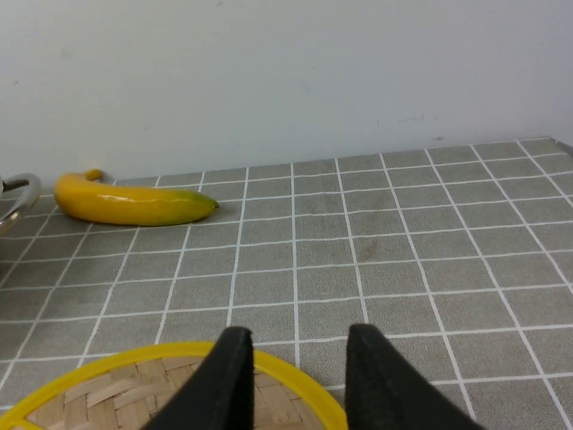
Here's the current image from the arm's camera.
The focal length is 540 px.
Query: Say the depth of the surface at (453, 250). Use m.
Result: About 0.427 m.
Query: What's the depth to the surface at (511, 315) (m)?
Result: About 0.358 m.
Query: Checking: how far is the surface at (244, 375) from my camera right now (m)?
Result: About 0.098 m.
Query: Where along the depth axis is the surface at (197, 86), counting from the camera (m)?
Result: About 0.545 m.
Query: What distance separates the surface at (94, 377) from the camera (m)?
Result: About 0.320 m.
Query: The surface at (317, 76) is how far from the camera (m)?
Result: About 0.542 m.
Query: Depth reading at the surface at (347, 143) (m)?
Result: About 0.585 m.
